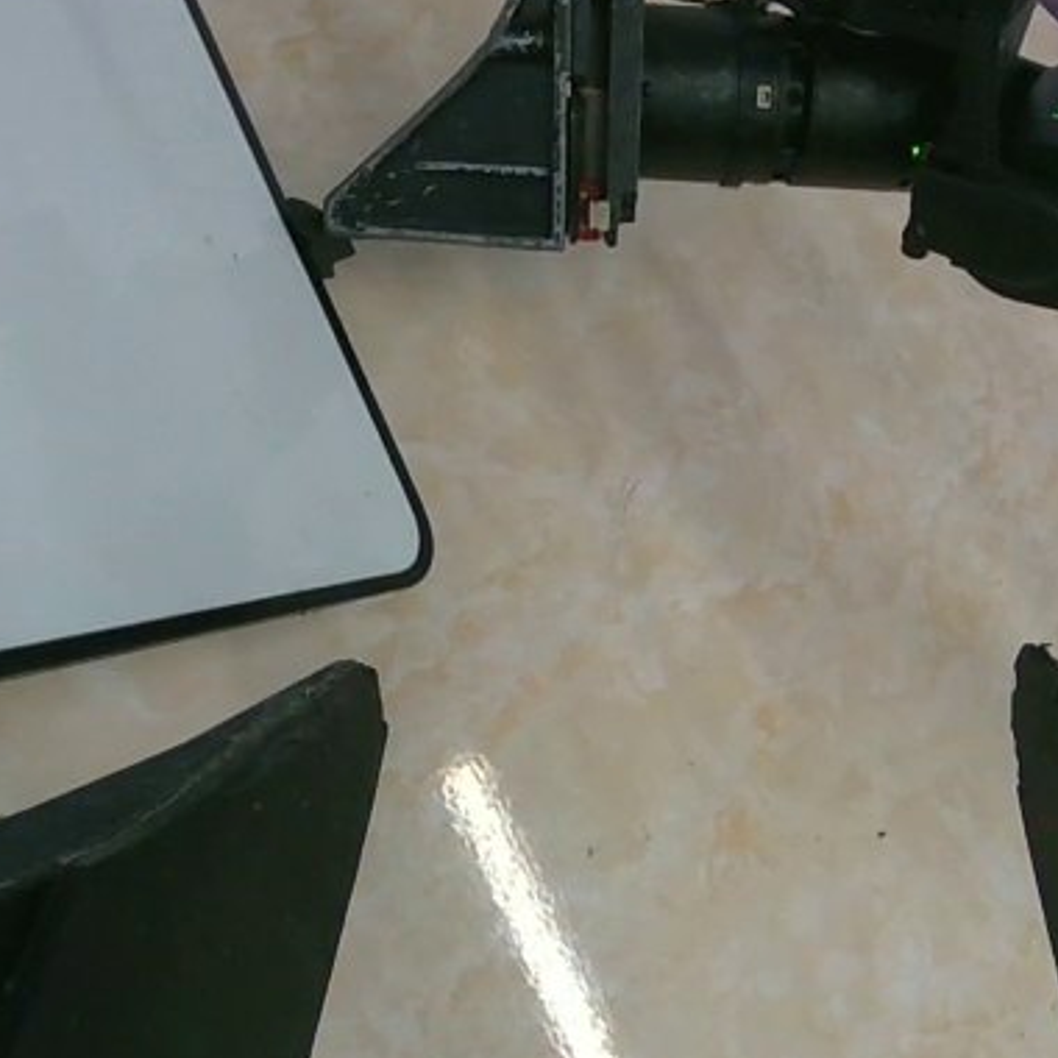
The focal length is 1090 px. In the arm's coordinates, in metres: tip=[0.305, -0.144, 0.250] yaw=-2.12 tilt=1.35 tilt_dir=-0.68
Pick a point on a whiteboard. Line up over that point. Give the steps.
Whiteboard: pixel (84, 430)
Where the gripper would land: (313, 889)
Error right in the picture ≈ -0.088 m
Error up in the picture ≈ 0.089 m
Picture right, in the arm's axes = (cos(yaw), sin(yaw)) = (cos(-2.12), sin(-2.12)) = (-0.522, -0.853)
Picture up, in the arm's axes = (-sin(yaw), cos(yaw)) = (0.853, -0.522)
Move = error right · picture right + error up · picture up = -0.088 · (-0.522, -0.853) + 0.089 · (0.853, -0.522) = (0.122, 0.029) m
New position = tip + move = (0.305, -0.144) + (0.122, 0.029) = (0.427, -0.115) m
Length of the move = √(0.122² + 0.029²) = 0.125 m
Lined up to begin with (within 0.02 m)? 0.125 ≥ 0.02, so no
